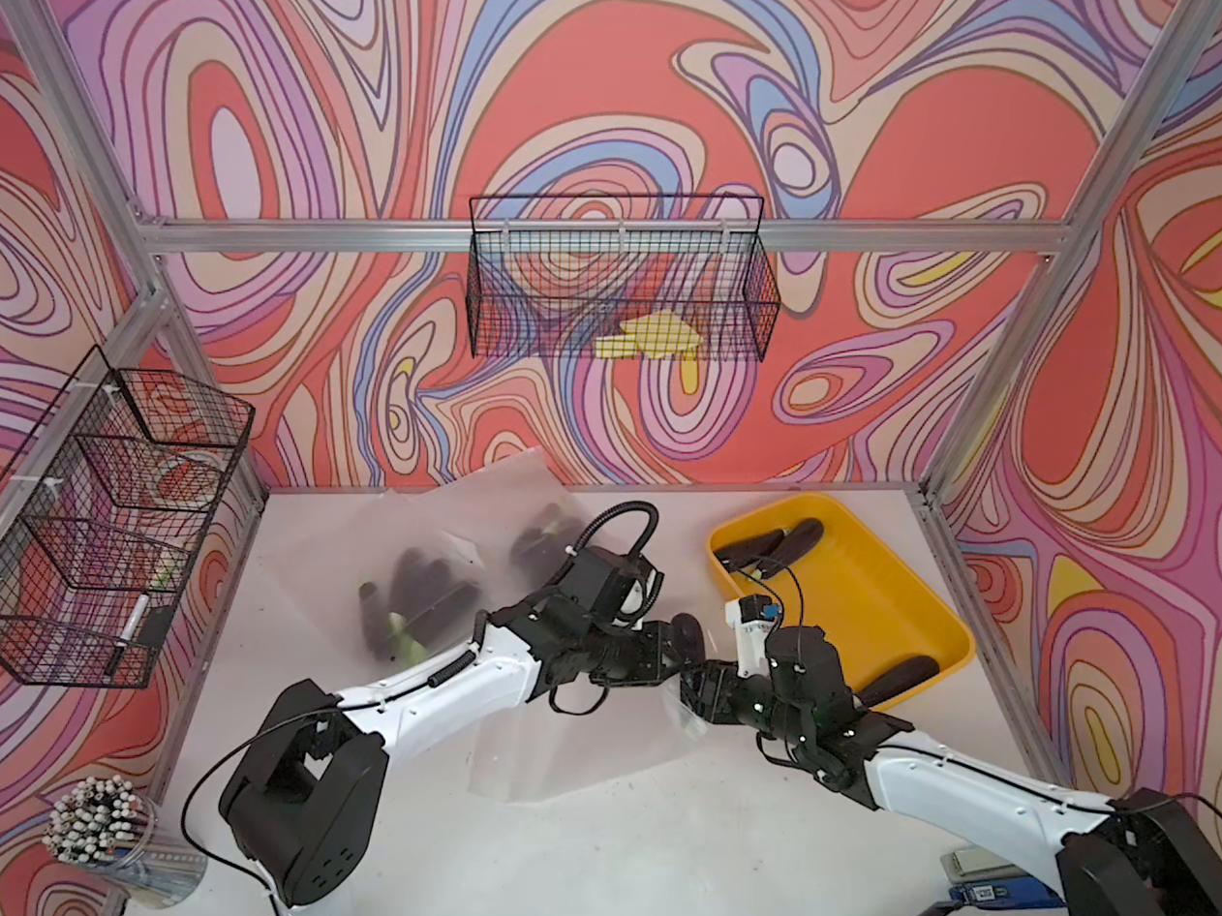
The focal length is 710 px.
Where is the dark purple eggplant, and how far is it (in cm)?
(374, 626), 101.9 cm
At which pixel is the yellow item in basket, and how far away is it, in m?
(654, 335), 0.927 m
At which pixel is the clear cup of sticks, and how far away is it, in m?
(107, 826), 0.693 m
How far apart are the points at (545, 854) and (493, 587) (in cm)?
38.5
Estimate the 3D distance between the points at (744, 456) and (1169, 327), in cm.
56.6
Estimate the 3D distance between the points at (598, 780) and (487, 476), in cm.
55.4
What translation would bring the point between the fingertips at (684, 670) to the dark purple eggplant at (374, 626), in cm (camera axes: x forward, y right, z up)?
18.1, -41.4, 3.4
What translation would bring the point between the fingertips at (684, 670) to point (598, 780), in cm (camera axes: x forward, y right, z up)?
6.2, -9.8, -15.0
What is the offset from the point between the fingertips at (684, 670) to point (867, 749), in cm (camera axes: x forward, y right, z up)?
-21.2, 12.6, -3.6
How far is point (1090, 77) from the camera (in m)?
0.795
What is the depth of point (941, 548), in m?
1.182
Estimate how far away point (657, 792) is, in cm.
89.5
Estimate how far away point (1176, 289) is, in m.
0.769
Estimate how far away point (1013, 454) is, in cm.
105.2
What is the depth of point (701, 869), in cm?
83.9
